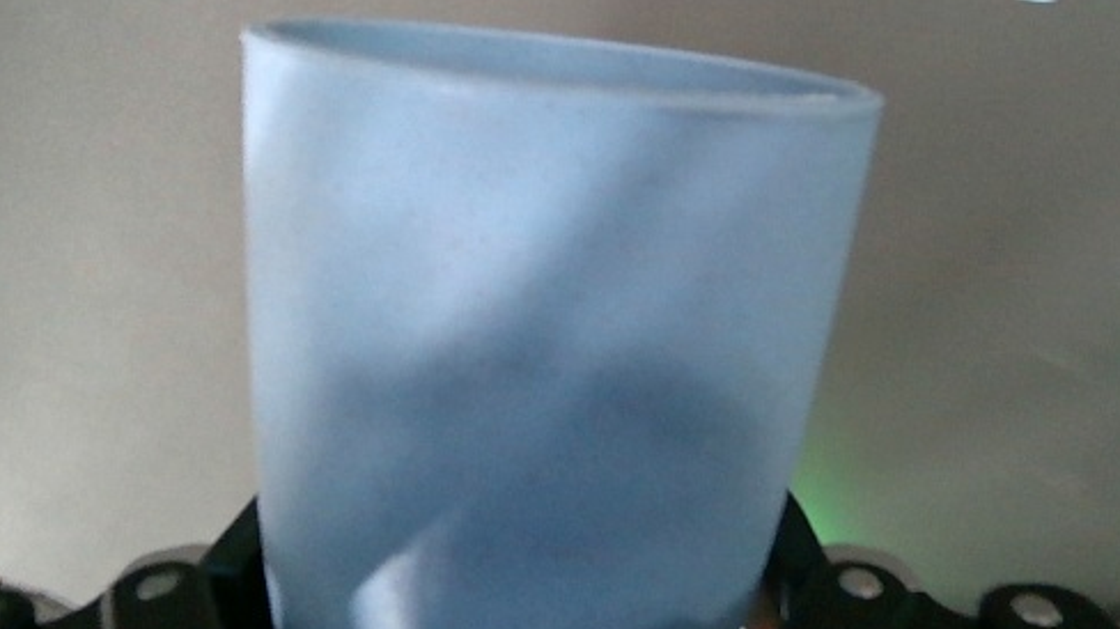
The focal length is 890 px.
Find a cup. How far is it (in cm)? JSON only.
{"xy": [547, 260], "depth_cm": 9.1}
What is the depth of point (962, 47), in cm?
42.5
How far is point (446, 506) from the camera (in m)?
0.104
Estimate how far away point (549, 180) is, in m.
0.088
